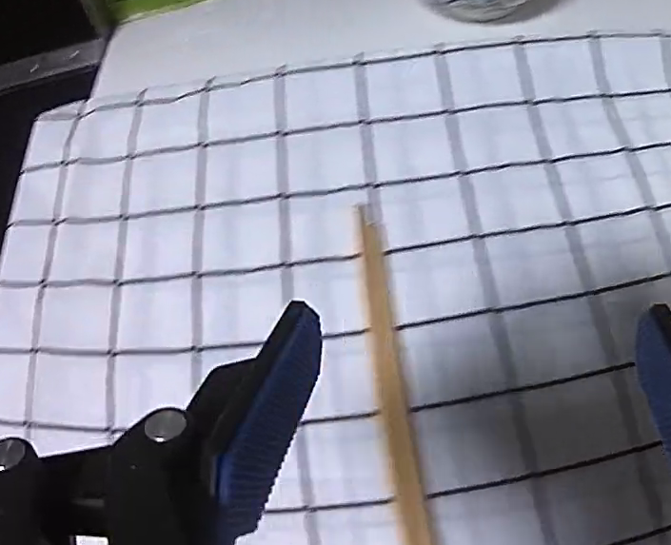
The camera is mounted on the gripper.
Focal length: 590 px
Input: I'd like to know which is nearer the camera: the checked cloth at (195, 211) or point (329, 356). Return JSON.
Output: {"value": "point (329, 356)"}
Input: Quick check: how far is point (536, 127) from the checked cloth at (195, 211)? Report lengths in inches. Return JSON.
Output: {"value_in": 7.5}
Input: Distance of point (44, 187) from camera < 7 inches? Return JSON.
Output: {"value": false}
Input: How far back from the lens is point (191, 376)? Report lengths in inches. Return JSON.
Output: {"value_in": 10.6}
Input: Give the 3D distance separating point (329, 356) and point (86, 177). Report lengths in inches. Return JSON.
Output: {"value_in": 7.2}
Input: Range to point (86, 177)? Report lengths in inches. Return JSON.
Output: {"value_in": 12.7}
